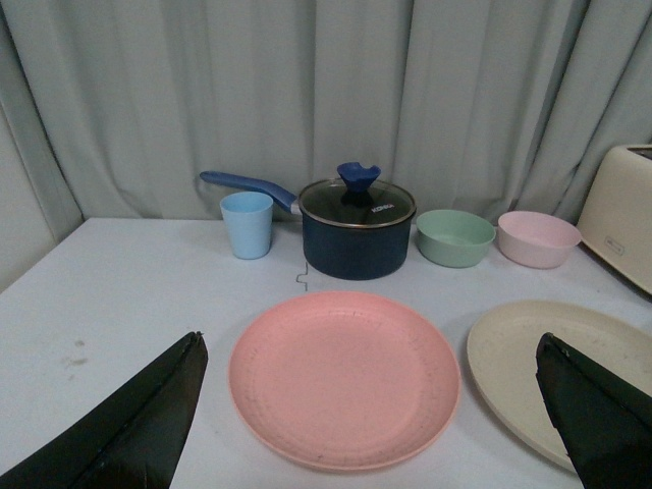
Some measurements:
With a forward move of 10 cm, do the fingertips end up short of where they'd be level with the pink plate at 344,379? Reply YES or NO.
YES
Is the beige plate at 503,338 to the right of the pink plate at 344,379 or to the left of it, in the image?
right
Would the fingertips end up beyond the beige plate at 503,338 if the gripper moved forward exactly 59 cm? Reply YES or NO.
YES
